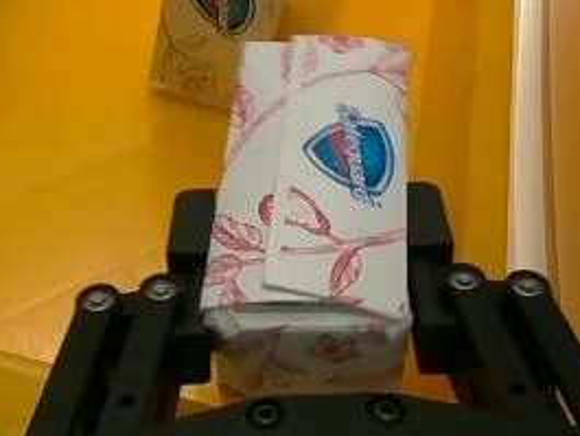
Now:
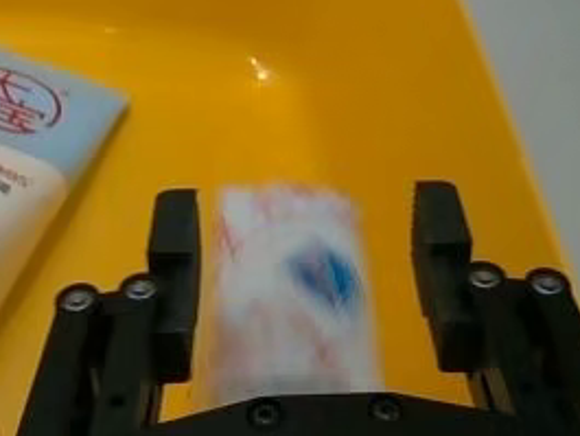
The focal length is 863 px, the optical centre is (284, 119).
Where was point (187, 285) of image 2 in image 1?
on the gripper
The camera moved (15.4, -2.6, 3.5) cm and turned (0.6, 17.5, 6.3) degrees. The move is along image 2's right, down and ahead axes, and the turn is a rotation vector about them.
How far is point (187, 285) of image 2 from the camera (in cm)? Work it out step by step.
Same point in image 1: it moves with the camera, so can't triangulate
Estimated depth ≈ 15.4 cm
